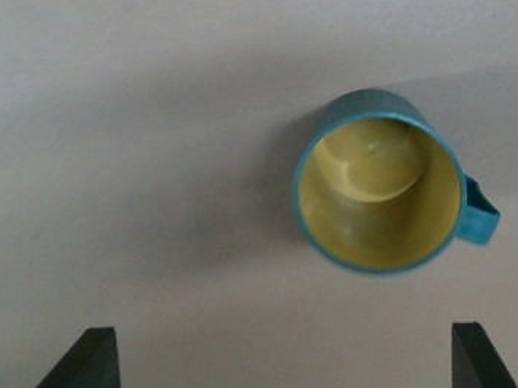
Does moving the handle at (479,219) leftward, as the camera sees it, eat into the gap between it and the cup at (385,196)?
yes

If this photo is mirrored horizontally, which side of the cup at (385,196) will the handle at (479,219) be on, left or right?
left

